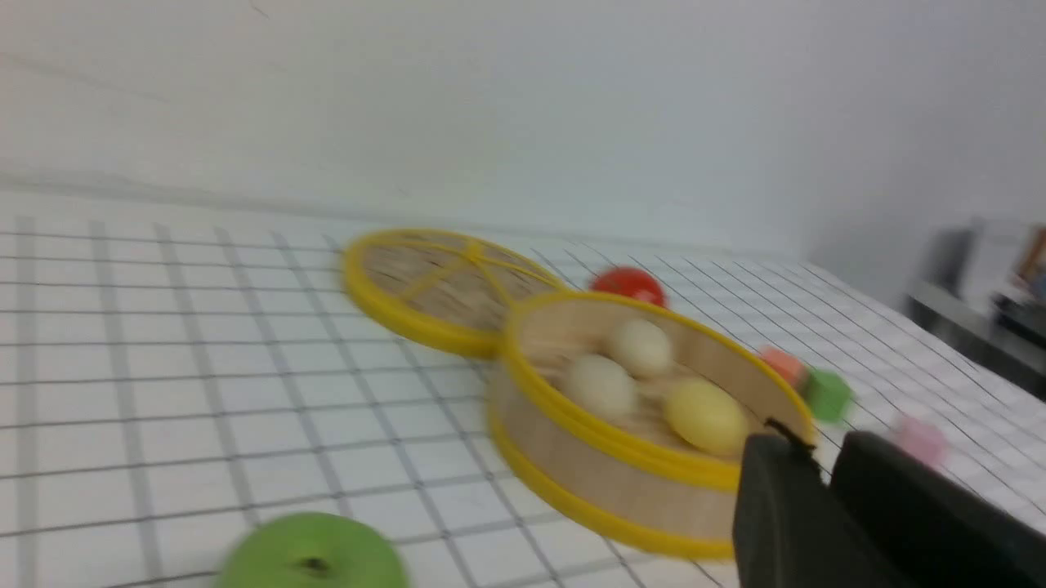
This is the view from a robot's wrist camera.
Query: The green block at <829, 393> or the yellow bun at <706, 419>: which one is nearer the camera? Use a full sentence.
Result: Measured from the camera, the closer of the green block at <829, 393> and the yellow bun at <706, 419> is the yellow bun.
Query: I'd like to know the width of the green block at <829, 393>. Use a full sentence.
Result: The true width of the green block at <829, 393> is 3.8 centimeters.
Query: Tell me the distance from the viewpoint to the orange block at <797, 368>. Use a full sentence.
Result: From the viewpoint of this photo, the orange block at <797, 368> is 67.0 centimeters away.
